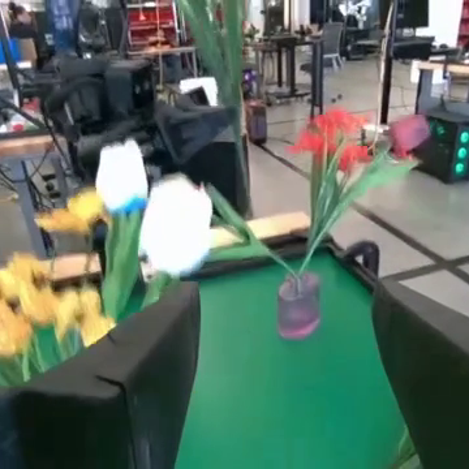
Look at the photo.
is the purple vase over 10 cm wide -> no
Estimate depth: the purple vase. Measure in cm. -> about 54.7 cm
